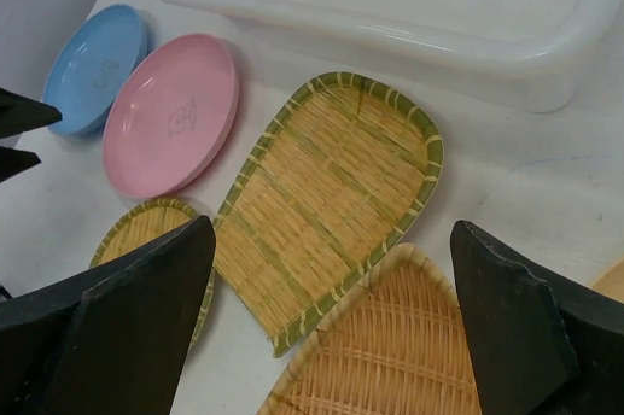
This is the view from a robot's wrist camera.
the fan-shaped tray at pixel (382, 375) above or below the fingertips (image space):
Below.
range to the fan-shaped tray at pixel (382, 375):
32cm.
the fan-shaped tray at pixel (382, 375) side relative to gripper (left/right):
Right.
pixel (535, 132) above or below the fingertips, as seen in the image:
Above.
